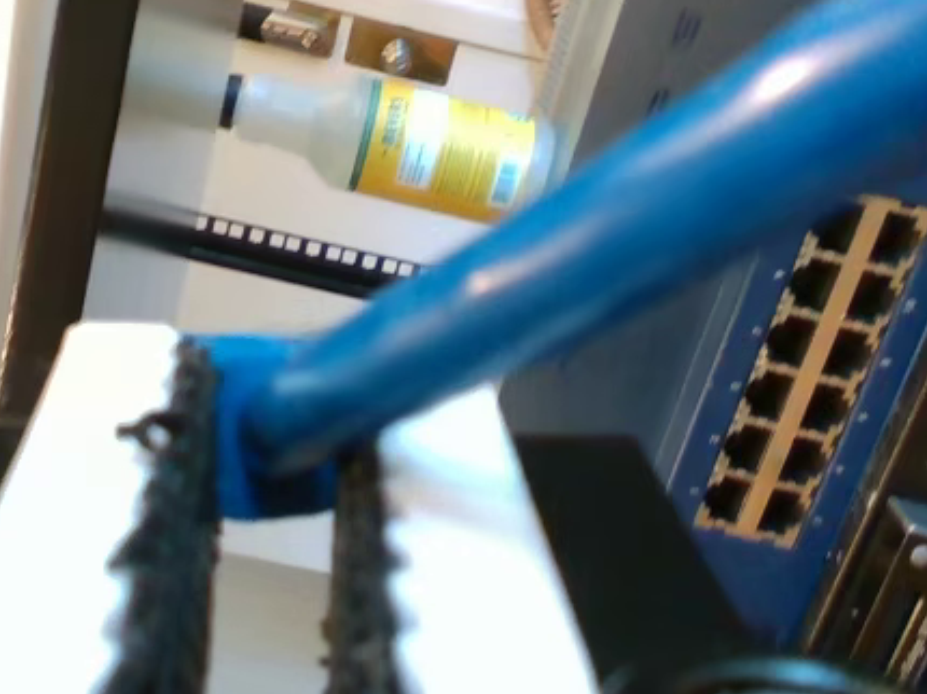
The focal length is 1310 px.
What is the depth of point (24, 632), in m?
0.070
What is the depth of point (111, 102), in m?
0.292
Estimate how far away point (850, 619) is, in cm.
31.4
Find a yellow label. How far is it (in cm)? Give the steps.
Pixel: (449, 156)
Edges: (365, 132), (526, 173)
Apparent size = √((526 - 365)² + (173 - 132)²) = 166 px
True size ≈ 9.6 cm
Distance from the camera = focal length × true size / apparent size = 1310 × 9.6 / 166 = 75.8 cm
